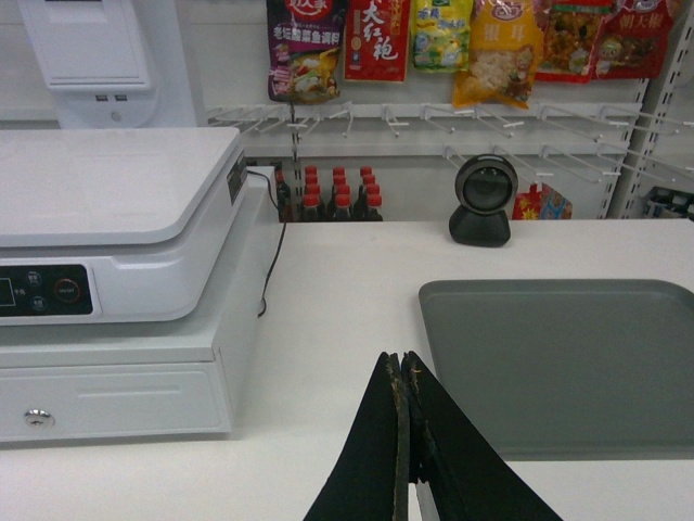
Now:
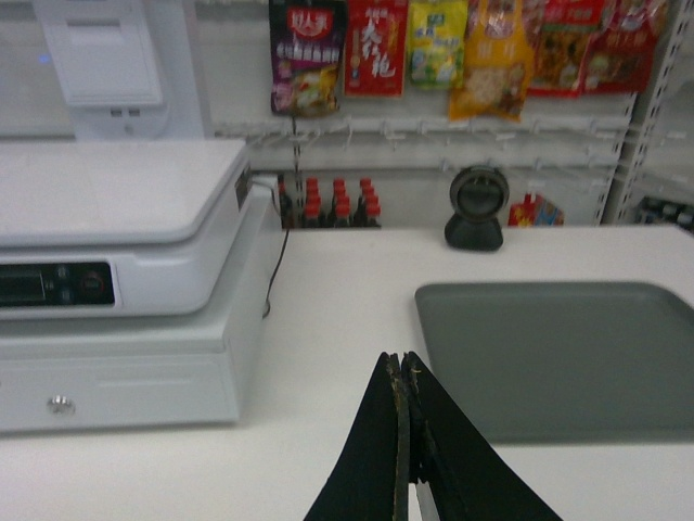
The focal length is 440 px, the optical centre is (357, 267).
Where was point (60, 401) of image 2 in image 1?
[37, 412]
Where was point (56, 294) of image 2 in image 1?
[28, 300]
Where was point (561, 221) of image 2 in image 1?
[569, 213]
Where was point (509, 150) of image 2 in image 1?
[515, 137]
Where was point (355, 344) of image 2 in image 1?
[355, 346]
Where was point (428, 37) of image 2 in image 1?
[433, 18]
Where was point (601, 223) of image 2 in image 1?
[608, 213]
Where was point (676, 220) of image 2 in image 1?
[686, 211]
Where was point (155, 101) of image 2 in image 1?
[143, 85]
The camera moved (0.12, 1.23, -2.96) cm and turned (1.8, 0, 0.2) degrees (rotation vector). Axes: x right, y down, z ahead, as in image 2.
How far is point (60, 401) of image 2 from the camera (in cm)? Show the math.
Same point in image 1: (37, 412)
Lens distortion: small
Corrected for the turn = (37, 412) rotated by (-1.8, 0, -0.2) degrees = (34, 429)
Disparity in y = 429 - 401 = 28 px
Pixels from centre = 429 - 267 = 162 px
Depth = (focal length * move down - pixels from centre * move ahead) / disparity = (440 * 1.23 - 162 * (-2.96)) / 28 = (541.2 - (-479.52)) / 28 = 1020.72 / 28 = 36.5 cm
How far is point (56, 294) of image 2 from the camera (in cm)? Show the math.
Same point in image 1: (28, 300)
Lens distortion: small
Corrected for the turn = (28, 300) rotated by (-1.8, 0, -0.2) degrees = (27, 315)
Disparity in x = 27 - 56 = -29 px
Pixels from centre = 27 - 357 = -330 px
Depth = (focal length * move right - pixels from centre * move ahead) / disparity = (440 * 0.12 - (-330) * (-2.96)) / (-29) = (52.8 - 976.8) / (-29) = -924 / (-29) = 31.9 cm
